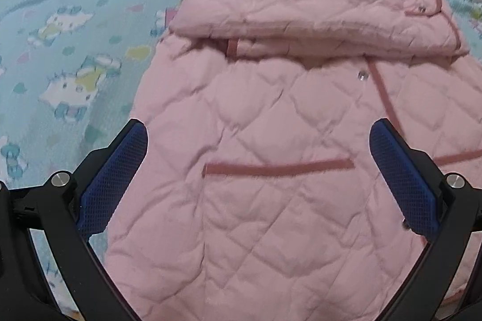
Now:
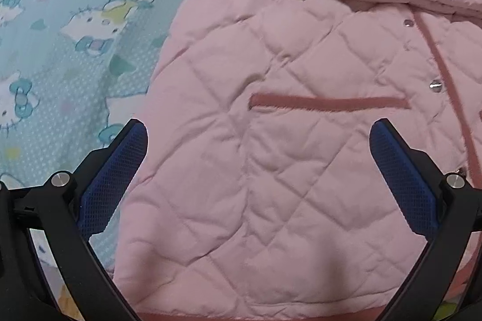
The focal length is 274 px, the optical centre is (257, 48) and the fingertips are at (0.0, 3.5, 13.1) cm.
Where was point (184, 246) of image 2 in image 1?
[156, 287]
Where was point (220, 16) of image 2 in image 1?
[176, 89]
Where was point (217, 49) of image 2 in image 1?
[174, 123]
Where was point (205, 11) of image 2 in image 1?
[163, 84]
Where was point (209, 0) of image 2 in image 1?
[167, 71]
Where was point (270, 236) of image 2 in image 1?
[224, 281]
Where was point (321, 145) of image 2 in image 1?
[264, 209]
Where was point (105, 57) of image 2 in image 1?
[81, 125]
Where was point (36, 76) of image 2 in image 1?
[23, 141]
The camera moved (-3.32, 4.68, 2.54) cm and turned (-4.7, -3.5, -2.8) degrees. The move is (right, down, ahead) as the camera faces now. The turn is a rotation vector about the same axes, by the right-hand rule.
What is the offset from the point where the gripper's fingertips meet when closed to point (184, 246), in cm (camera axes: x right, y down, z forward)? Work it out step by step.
Match in image 1: (156, 287)
Lens distortion: too large to triangulate
Depth ≈ 13.8 cm
Right of the camera ≈ -4.7 cm
Down from the camera ≈ 12.7 cm
From the fingertips = (right, down, depth) − fingertips = (-4.7, 12.7, 13.8) − (0.0, 3.5, 13.1) = (-4.7, 9.2, 0.7) cm
Is that point where the fingertips would close? no
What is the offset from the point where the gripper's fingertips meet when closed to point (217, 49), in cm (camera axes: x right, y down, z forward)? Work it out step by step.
Match in image 1: (174, 123)
Lens distortion: too large to triangulate
Depth ≈ 23.3 cm
Right of the camera = (x − centre x) × depth / focal length = (217 − 257) × 23.3 / 274 = -3.4 cm
Down from the camera = (y − centre y) × depth / focal length = (49 − 48) × 23.3 / 274 = 0.1 cm
From the fingertips = (right, down, depth) − fingertips = (-3.4, 0.1, 23.3) − (0.0, 3.5, 13.1) = (-3.4, -3.4, 10.2) cm
Is that point where the fingertips would close? no
